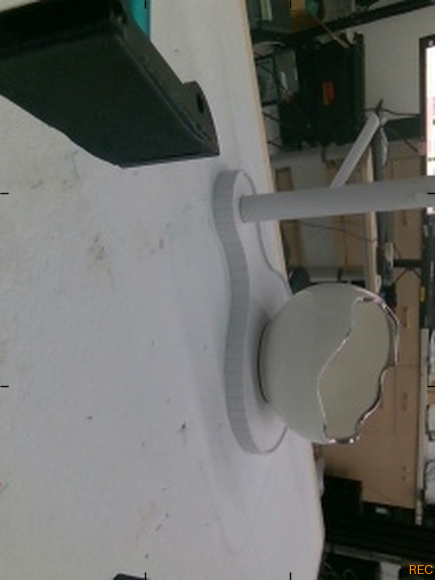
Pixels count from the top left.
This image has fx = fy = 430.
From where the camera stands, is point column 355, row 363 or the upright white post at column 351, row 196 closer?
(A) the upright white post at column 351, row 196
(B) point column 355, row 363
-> A
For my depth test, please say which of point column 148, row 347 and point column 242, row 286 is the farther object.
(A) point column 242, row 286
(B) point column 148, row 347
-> A
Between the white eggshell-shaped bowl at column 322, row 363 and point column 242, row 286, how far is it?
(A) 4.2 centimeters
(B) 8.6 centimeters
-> B
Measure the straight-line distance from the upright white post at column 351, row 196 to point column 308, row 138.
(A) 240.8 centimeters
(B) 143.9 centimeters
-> A
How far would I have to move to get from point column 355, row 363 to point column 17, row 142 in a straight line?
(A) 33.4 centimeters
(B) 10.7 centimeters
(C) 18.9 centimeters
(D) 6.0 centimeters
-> A
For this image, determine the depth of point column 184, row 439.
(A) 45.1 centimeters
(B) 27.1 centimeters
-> B
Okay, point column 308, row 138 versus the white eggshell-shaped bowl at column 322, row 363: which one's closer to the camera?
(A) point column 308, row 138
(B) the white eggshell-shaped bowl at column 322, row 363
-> B
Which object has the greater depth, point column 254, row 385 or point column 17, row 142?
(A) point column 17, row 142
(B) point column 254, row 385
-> B
